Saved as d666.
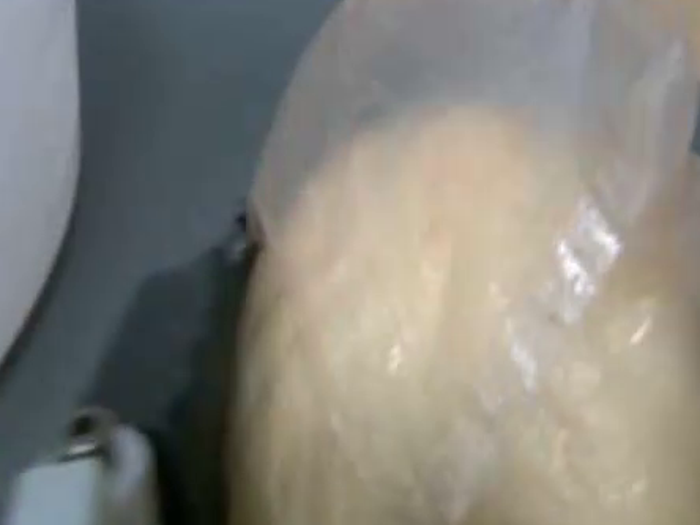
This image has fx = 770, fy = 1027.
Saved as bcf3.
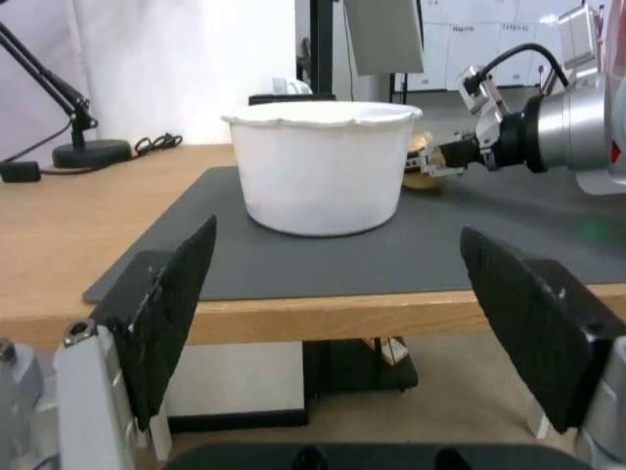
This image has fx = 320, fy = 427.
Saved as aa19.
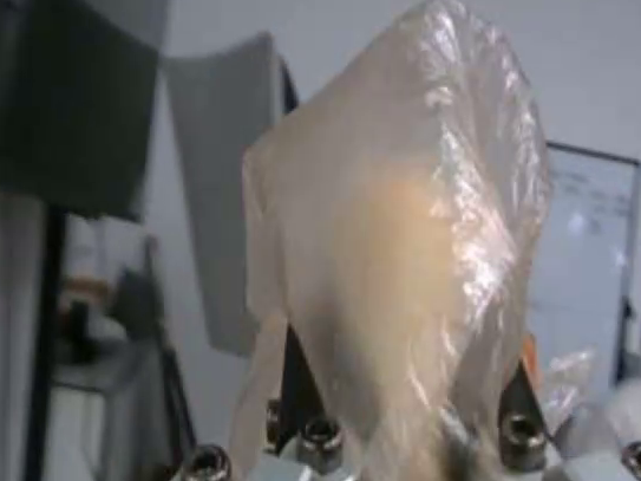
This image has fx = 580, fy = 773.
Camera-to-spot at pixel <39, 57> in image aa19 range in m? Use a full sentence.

The estimated depth of the spot at pixel <39, 57> in image aa19 from the camera is 0.744 m.

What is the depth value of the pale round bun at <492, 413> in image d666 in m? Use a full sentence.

The pale round bun at <492, 413> in image d666 appears at a camera distance of 0.084 m.

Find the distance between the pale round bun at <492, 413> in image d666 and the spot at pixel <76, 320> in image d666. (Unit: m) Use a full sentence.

The 3D distance between the pale round bun at <492, 413> in image d666 and the spot at pixel <76, 320> in image d666 comes to 0.099 m.

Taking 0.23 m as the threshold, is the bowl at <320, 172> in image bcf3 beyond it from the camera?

Yes

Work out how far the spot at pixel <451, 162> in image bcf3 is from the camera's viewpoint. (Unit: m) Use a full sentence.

From where the picture was taken, the spot at pixel <451, 162> in image bcf3 is about 0.423 m away.

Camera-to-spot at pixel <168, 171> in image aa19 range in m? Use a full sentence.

The camera sees the spot at pixel <168, 171> in image aa19 at a depth of 2.794 m.

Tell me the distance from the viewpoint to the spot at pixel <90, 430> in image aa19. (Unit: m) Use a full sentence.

The depth of the spot at pixel <90, 430> in image aa19 is 1.628 m.

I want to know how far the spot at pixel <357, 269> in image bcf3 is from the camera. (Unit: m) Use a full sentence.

The estimated depth of the spot at pixel <357, 269> in image bcf3 from the camera is 0.291 m.

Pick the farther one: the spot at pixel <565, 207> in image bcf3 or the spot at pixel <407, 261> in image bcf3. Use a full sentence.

Of the two, the spot at pixel <565, 207> in image bcf3 and the spot at pixel <407, 261> in image bcf3, the farther is the spot at pixel <565, 207> in image bcf3.

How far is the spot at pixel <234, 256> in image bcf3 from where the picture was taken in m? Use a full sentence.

In camera coordinates, the spot at pixel <234, 256> in image bcf3 has a depth of 0.310 m.

